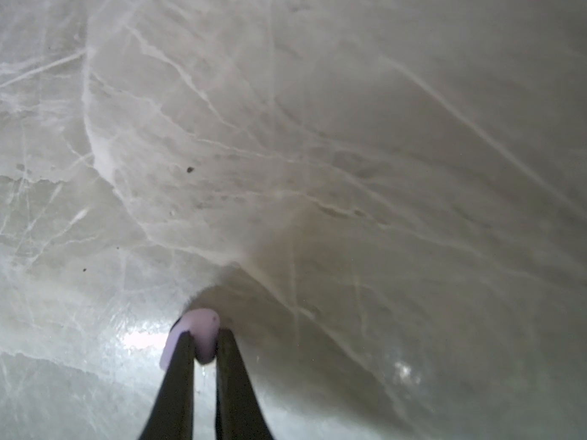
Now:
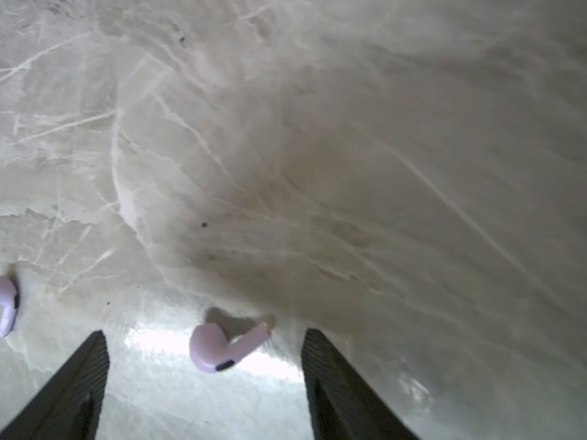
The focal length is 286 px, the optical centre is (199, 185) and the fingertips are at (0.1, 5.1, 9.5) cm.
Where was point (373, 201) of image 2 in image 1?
[378, 125]
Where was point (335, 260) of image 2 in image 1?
[337, 196]
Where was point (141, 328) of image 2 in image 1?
[122, 294]
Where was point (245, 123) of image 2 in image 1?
[233, 50]
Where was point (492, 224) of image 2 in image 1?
[510, 137]
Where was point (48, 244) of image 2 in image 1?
[14, 210]
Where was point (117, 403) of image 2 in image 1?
[98, 382]
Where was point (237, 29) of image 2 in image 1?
out of view
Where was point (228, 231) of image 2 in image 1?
[217, 174]
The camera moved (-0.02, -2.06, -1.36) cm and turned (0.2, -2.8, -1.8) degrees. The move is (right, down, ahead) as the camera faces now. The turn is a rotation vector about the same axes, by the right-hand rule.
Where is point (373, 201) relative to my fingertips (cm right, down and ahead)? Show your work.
In image 1: (378, 125)
Lens distortion: small
With the camera's turn undone = (378, 125) rotated by (-0.2, 2.8, 1.8) degrees = (400, 130)
Parallax in y = 130 - 201 = -71 px
Pixels from centre = 130 - 185 = -55 px
Depth = (focal length × move down - pixels from centre × move ahead) / parallax = (286 × (-2.06) - (-55) × (-1.36)) / (-71) = (-589.16 - 74.8) / (-71) = -663.96 / (-71) = 9.4 cm
Right of the camera = (x - centre x) × depth / focal length = (373 - 199) × 9.4 / 286 = 5.7 cm
Down from the camera = (y - centre y) × depth / focal length = (201 - 185) × 9.4 / 286 = 0.5 cm
From the fingertips = (right, down, depth) - fingertips = (5.7, 0.5, 9.4) - (0.1, 5.1, 9.5) = (5.6, -4.6, -0.1) cm
Between the fingers? no
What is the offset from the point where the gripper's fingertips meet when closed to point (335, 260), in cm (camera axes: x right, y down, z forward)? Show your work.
In image 1: (337, 196)
Lens distortion: small
With the camera's turn undone = (337, 196) rotated by (-0.2, 2.8, 1.8) degrees = (354, 202)
Parallax in y = 202 - 260 = -58 px
Pixels from centre = 202 - 185 = 17 px
Depth = (focal length × move down - pixels from centre × move ahead) / parallax = (286 × (-2.06) - 17 × (-1.36)) / (-58) = (-589.16 - (-23.12)) / (-58) = -566.04 / (-58) = 9.8 cm
Right of the camera ≈ 4.6 cm
Down from the camera ≈ 2.4 cm
From the fingertips = (right, down, depth) - fingertips = (4.6, 2.4, 9.8) - (0.1, 5.1, 9.5) = (4.5, -2.7, 0.3) cm
Between the fingers? no
